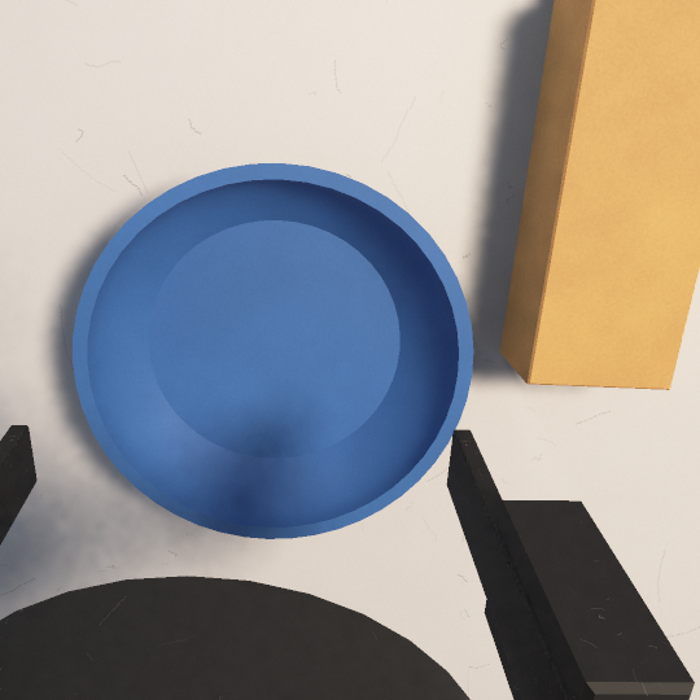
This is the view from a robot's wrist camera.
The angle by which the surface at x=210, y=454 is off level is 44 deg.
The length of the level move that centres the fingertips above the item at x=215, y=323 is 7 millimeters.
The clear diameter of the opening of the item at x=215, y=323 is 109 millimeters.
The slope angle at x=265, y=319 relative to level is 0 deg.
